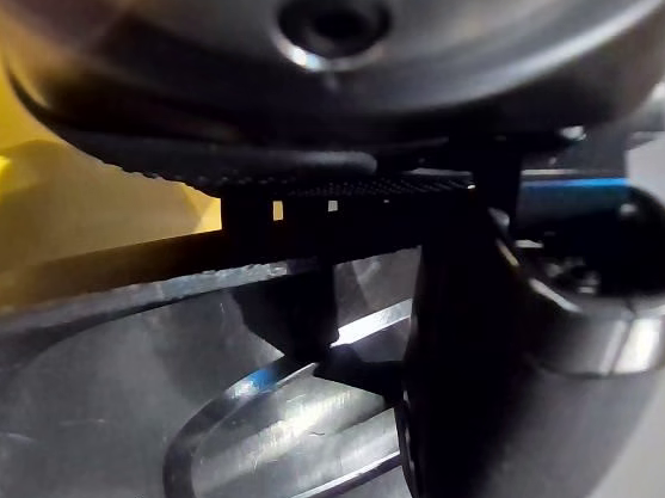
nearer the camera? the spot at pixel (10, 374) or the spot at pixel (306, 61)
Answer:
The spot at pixel (306, 61)
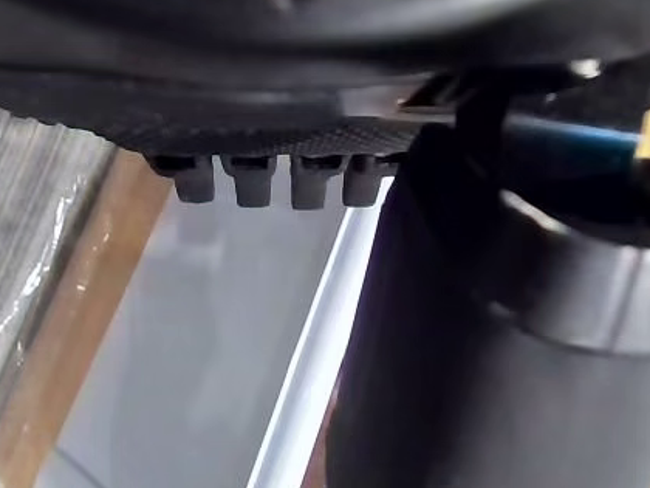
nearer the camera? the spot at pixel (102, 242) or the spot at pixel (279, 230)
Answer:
The spot at pixel (279, 230)
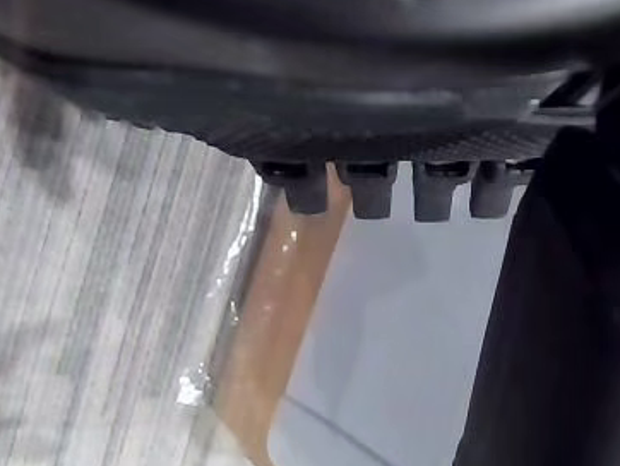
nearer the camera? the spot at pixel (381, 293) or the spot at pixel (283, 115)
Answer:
The spot at pixel (283, 115)
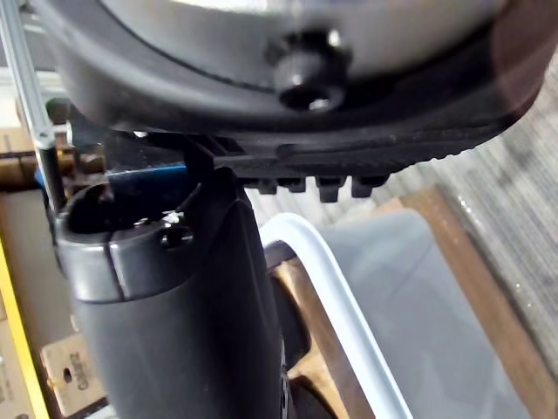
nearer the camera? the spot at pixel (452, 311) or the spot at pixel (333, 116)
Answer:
The spot at pixel (333, 116)
